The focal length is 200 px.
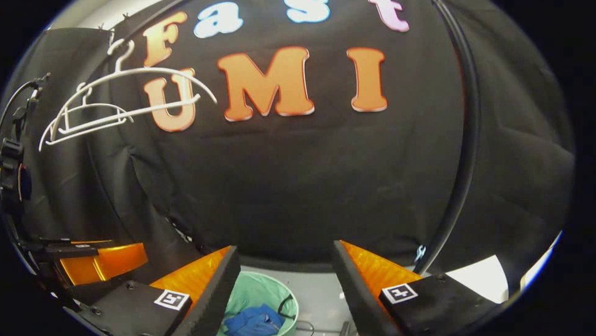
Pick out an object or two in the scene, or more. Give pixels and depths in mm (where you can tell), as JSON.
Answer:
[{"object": "hangers", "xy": [118, 104]}, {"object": "hamper", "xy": [284, 304], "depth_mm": 596}]

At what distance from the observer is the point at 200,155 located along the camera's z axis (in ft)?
2.790

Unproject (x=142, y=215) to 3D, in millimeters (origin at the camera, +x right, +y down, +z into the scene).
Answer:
(-897, 325, 852)

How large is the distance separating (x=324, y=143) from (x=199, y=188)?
0.672m

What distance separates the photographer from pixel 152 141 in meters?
0.896

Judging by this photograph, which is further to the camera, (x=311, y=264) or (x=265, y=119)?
(x=311, y=264)

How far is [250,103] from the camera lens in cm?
73.4

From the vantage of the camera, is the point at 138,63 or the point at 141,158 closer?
the point at 138,63

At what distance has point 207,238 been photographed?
3.559 ft

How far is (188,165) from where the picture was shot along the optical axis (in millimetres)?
882

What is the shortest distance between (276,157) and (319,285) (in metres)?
0.968

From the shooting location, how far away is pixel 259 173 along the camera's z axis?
859 mm

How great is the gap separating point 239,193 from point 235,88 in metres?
0.544

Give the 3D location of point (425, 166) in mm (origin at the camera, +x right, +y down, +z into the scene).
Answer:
(594, -5, 776)

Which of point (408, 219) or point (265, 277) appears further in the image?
point (408, 219)

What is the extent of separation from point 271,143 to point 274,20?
2.036 ft

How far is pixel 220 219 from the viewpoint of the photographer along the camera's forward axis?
99.7 cm

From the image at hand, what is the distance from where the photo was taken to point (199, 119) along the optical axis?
770 mm
